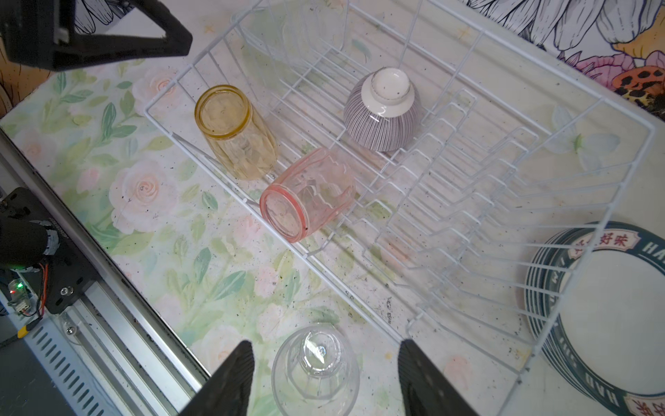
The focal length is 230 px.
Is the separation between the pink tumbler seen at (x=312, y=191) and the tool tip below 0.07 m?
No.

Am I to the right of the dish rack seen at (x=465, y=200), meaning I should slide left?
No.

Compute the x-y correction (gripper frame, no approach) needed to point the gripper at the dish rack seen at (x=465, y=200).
Right: 0.211 m / down: 0.043 m.

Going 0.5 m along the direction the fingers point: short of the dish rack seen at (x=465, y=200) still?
No.

